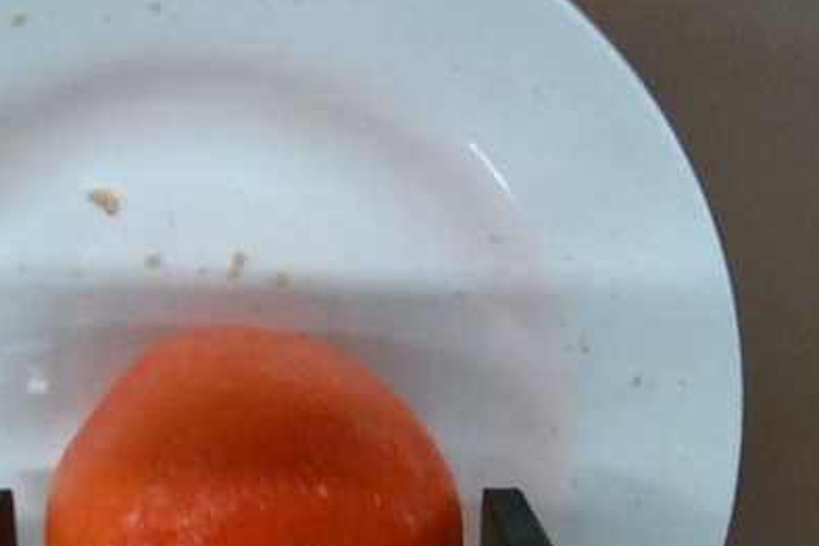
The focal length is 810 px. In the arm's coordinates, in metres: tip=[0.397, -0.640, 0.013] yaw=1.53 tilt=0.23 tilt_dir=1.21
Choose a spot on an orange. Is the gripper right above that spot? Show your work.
Orange: pixel (255, 522)
Where the gripper would land: (249, 508)
Error right in the picture ≈ -0.005 m
Error up in the picture ≈ 0.022 m
Picture right, in the arm's axes = (cos(yaw), sin(yaw)) = (cos(1.53), sin(1.53)) = (0.041, 0.999)
Picture up, in the arm's axes = (-sin(yaw), cos(yaw)) = (-0.999, 0.041)
Move = error right × picture right + error up × picture up = -0.005 × (0.041, 0.999) + 0.022 × (-0.999, 0.041) = (-0.022, -0.004) m
Target = tip + move = (0.397, -0.640) + (-0.022, -0.004) = (0.375, -0.644) m
Distance to move = √((-0.022)² + (-0.004)²) = 0.022 m
Lined up (within 0.02 m)? 0.022 ≥ 0.02, so no
